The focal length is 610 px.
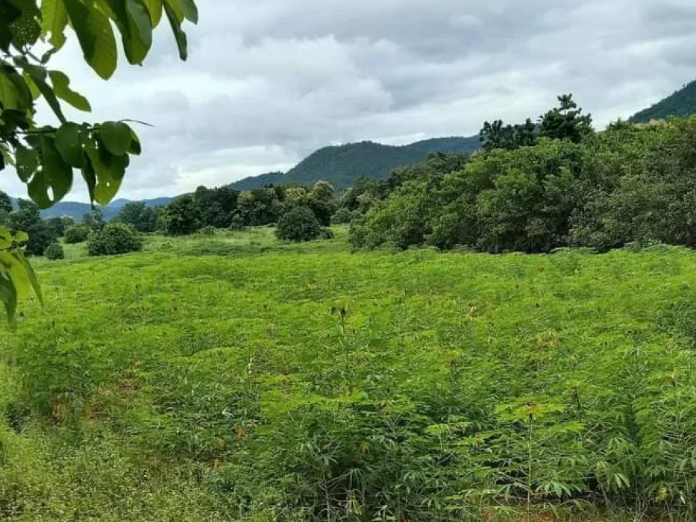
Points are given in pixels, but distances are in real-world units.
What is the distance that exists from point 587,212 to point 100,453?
17210mm

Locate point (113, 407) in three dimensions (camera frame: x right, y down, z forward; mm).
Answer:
(-1976, 1232, 5185)

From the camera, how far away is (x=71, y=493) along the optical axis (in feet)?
12.0

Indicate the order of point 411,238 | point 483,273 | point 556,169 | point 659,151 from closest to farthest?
point 483,273 < point 659,151 < point 556,169 < point 411,238

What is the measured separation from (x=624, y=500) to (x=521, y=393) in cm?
125

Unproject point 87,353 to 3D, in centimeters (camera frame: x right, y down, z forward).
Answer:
(-246, 87, 583)

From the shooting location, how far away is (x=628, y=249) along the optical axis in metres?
14.5

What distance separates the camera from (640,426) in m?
3.68

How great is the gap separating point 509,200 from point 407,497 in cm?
1763

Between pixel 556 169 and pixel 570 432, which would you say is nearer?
pixel 570 432

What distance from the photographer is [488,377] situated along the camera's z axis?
4.78m

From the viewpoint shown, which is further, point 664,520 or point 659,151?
point 659,151

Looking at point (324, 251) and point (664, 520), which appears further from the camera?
point (324, 251)

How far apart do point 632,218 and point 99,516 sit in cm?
1637

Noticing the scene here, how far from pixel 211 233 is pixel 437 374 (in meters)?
32.8

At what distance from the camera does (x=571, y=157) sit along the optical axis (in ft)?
68.8

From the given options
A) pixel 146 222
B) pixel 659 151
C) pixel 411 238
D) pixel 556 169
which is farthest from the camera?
pixel 146 222

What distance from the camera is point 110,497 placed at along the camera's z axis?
370 cm

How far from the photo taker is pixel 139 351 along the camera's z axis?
20.0 ft

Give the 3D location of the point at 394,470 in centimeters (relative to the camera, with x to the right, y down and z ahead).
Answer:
(27, 120, 350)

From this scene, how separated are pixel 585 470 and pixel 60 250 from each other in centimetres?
2921

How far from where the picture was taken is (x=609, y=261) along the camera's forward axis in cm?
1101

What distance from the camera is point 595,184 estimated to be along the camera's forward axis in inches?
767
